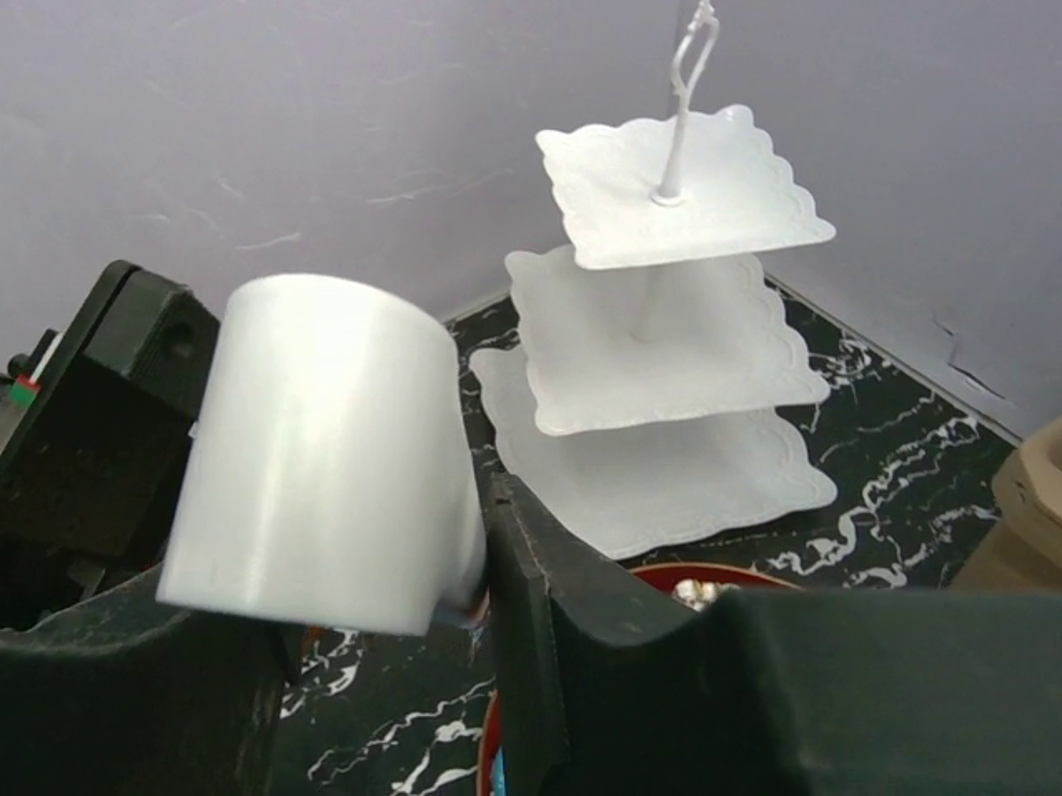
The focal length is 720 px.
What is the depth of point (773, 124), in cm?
70.7
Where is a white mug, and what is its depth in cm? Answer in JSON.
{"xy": [325, 525], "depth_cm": 8.1}
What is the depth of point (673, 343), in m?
0.531
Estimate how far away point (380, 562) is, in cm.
8.5
